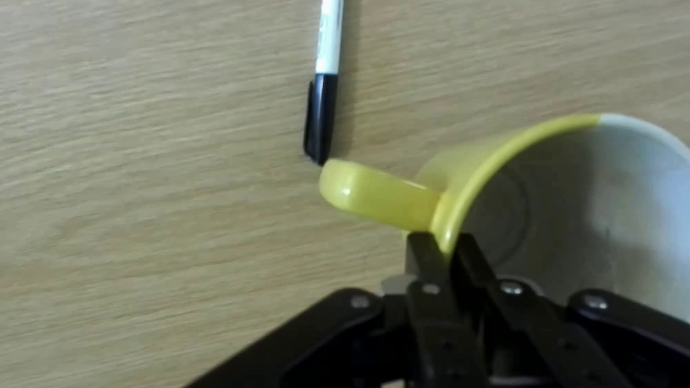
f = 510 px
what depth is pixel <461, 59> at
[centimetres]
Roughly 30.7 cm.
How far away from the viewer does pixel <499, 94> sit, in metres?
0.315 m.
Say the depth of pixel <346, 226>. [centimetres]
Roughly 31.6 cm.
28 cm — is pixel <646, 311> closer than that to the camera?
yes
